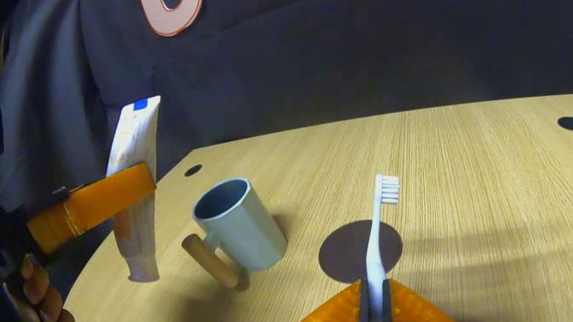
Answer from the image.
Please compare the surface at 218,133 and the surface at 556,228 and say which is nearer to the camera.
The surface at 556,228, by the look of it.
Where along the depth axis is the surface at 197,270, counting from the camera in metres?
The depth is 0.354 metres.
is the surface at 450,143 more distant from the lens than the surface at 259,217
Yes
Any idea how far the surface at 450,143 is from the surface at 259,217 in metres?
Roughly 0.306 metres.
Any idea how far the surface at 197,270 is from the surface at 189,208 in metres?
It's about 0.201 metres.
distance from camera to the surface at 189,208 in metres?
0.532 metres.
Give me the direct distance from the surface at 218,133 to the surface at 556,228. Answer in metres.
It's about 0.817 metres.
